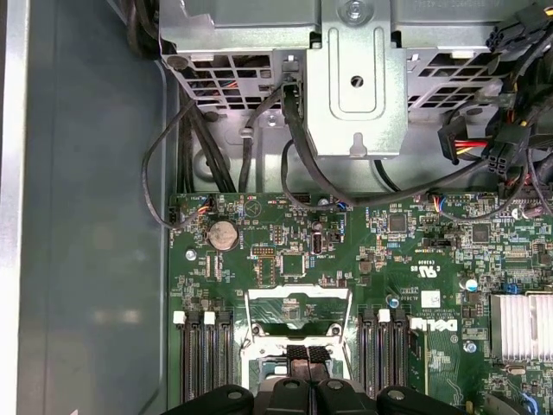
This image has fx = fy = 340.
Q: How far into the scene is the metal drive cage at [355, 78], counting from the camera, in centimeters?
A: 16.5 cm
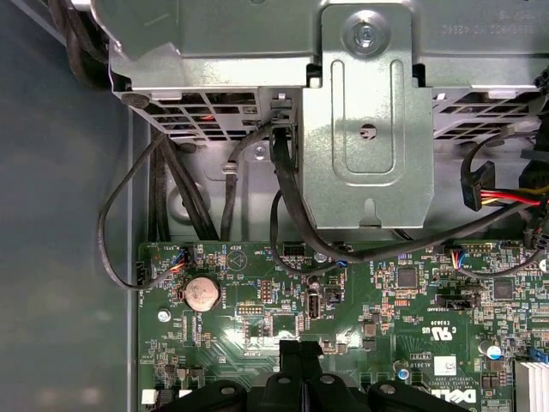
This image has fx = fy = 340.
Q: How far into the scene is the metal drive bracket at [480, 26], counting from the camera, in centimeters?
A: 12.5 cm
